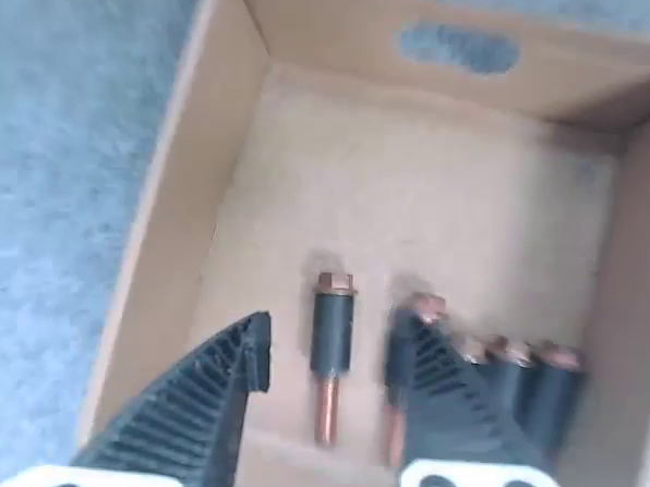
Between the spot at pixel (432, 278) and the box walls near (441, 49), the distance is 0.105 m.
Comparing the spot at pixel (35, 214) with the spot at pixel (629, 274), the object at greater depth is the spot at pixel (35, 214).
The picture puts the box walls near (441, 49) at a depth of 0.222 m.
The range from the camera to the spot at pixel (432, 278) is 0.227 m.
Seen from the camera, the spot at pixel (524, 271) lies at a depth of 0.222 m.
Between the spot at pixel (57, 306) and the spot at pixel (567, 329), the more distant from the lens is the spot at pixel (57, 306).
From the viewpoint of this photo, the spot at pixel (13, 438) is 0.252 m away.
